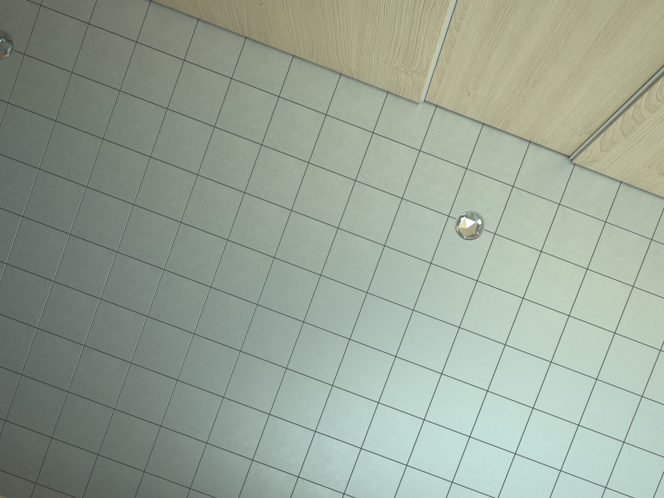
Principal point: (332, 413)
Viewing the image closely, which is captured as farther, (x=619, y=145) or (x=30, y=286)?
(x=30, y=286)

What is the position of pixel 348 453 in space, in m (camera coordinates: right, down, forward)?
(0.11, 0.26, 3.64)

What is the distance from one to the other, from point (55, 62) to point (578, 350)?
3851mm

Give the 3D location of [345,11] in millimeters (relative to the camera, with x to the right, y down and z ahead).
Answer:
(74, -2141, 2934)

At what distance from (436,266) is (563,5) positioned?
4.83ft

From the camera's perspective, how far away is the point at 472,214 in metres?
3.57

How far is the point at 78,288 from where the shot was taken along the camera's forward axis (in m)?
3.59

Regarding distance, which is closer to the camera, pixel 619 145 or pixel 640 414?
pixel 619 145

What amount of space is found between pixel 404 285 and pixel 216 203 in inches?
52.3

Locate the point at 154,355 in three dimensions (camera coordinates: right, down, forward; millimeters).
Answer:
(-1166, -386, 3609)

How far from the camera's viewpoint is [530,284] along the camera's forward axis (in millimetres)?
3595

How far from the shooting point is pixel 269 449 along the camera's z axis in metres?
3.64

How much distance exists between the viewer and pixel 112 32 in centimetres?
351

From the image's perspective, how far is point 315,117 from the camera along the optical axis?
11.6ft

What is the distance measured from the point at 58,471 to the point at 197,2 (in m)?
3.06

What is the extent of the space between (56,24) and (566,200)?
3458 millimetres

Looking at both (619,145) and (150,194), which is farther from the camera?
(150,194)

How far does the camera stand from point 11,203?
3563 mm

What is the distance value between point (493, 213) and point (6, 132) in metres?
3.18

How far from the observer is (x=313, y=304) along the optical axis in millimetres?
3598

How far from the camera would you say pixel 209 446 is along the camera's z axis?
11.9ft
